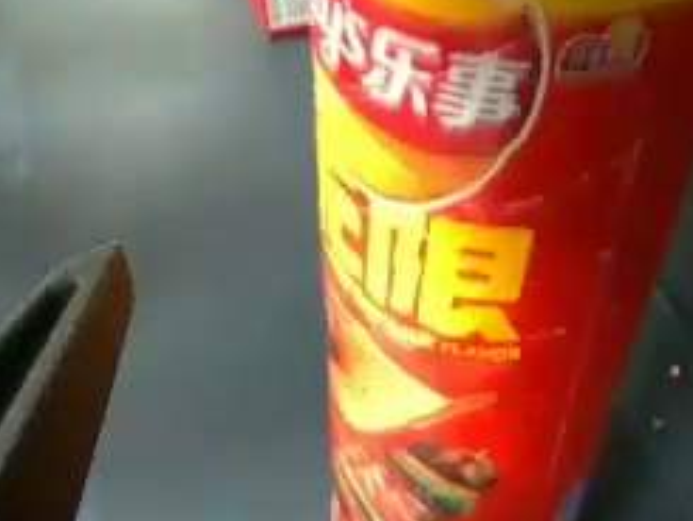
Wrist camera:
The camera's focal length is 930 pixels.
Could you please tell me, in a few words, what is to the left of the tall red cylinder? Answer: A dark, pointed gripper jaw
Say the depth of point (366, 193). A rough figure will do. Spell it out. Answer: One hundred forty-seven millimetres.
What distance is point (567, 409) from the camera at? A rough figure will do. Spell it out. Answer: One hundred seventy-six millimetres.
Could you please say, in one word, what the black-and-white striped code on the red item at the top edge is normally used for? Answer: Scanning
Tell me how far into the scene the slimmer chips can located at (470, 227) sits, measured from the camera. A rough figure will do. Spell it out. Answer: One hundred forty millimetres.
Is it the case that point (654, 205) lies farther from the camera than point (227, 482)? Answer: No.
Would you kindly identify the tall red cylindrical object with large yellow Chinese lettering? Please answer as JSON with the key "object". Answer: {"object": "potato chip can"}
